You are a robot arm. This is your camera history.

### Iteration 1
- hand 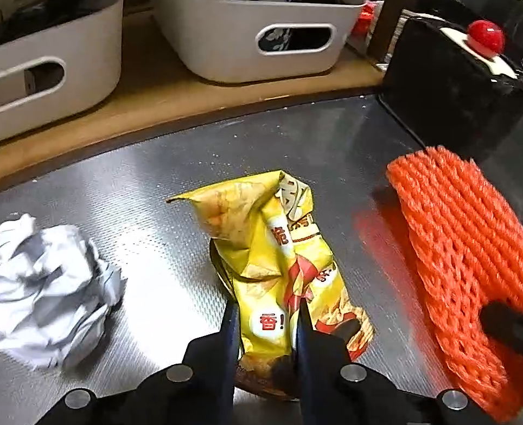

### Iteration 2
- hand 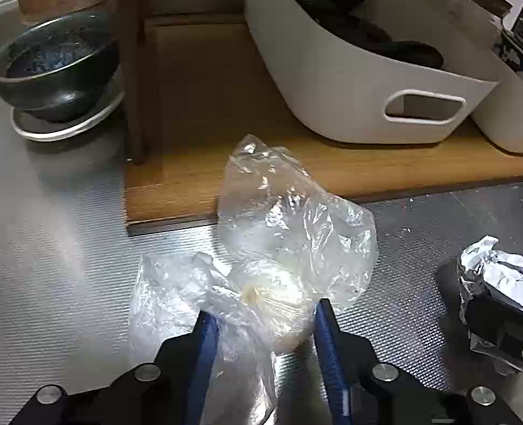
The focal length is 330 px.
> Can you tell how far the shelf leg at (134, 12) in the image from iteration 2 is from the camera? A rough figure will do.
4 inches
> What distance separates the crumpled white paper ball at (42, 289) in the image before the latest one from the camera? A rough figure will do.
3 inches
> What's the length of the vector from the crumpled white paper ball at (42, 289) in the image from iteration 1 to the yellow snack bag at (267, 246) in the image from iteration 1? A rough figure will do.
3 inches
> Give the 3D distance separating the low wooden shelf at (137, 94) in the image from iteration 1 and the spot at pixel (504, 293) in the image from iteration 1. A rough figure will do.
10 inches
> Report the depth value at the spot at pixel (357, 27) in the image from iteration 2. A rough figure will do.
10 inches
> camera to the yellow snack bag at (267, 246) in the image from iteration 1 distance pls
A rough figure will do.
4 inches
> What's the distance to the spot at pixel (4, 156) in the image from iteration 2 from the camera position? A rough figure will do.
6 inches
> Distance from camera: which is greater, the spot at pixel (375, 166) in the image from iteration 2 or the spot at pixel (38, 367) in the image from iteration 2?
The spot at pixel (375, 166) in the image from iteration 2
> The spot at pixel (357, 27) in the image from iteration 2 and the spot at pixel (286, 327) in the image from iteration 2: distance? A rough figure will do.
10 inches
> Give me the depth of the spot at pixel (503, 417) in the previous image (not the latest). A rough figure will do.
4 inches
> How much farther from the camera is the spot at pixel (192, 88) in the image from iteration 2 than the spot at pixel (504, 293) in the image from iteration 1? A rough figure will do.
3 inches
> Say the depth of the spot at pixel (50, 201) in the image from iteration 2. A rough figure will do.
6 inches
